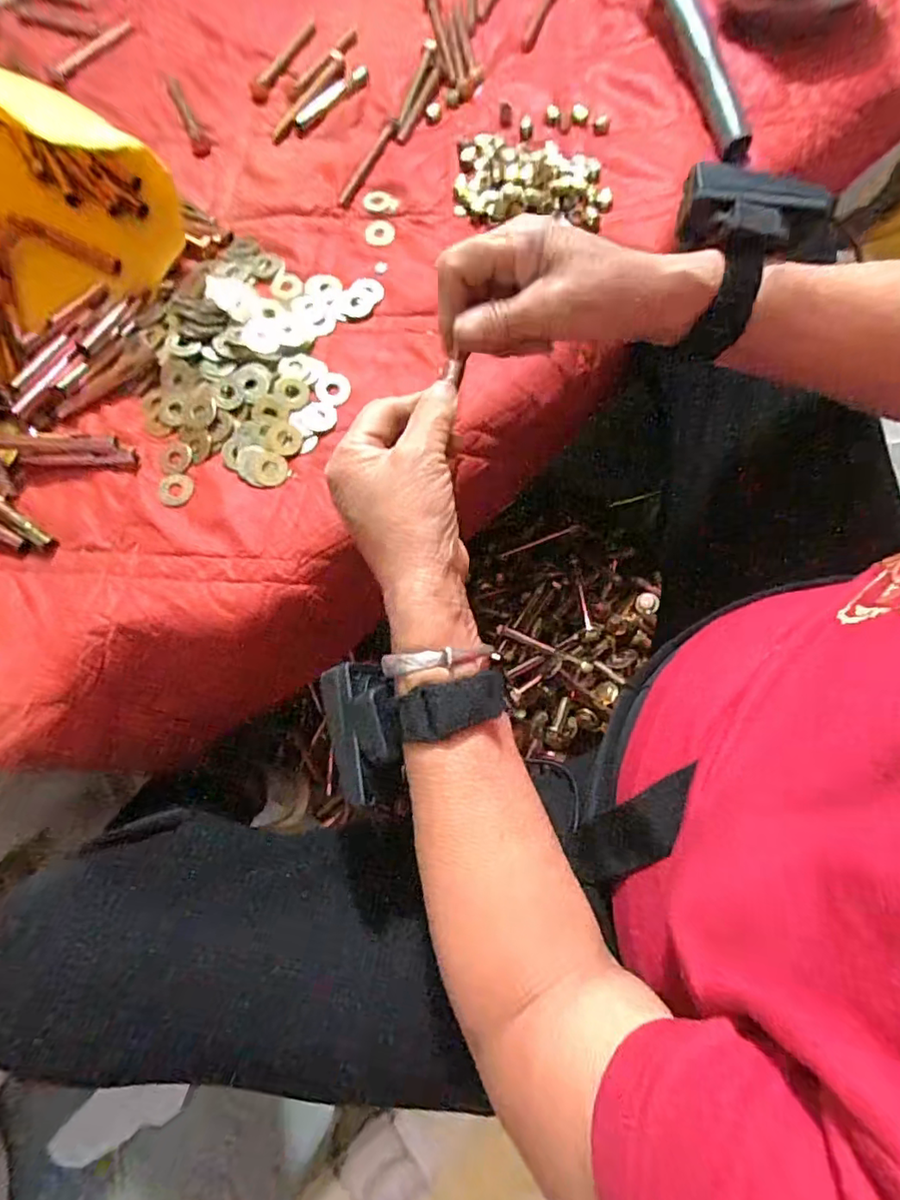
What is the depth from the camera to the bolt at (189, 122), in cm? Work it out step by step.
Edges: (171, 77), (205, 157)
Real span parallel to the image plane ≈ 7.5 cm
Span in the image = √((205 − 171)² + (157 − 77)²) = 87 px
Focal length ≈ 560 px
Distance from the camera = focal length × real span ÷ span in the image = 560 × 7.5 ÷ 87 = 48.3 cm
